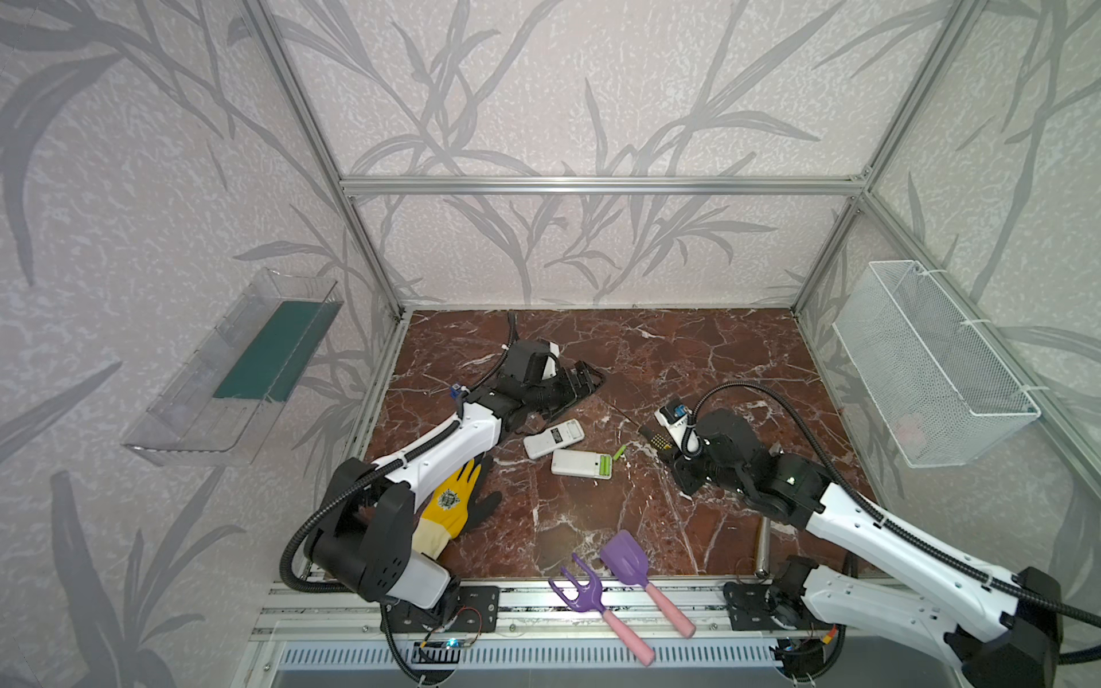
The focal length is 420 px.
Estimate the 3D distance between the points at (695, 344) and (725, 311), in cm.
16.7
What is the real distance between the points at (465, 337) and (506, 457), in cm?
38.9
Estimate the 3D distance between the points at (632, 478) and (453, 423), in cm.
49.0
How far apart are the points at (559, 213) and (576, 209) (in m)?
0.042
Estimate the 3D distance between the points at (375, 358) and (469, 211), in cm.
49.3
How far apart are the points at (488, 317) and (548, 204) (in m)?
0.379
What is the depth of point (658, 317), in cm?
123.3
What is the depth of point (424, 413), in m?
1.029
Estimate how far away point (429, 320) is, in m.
1.231
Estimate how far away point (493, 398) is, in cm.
64.1
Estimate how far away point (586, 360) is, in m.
1.132
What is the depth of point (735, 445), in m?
0.555
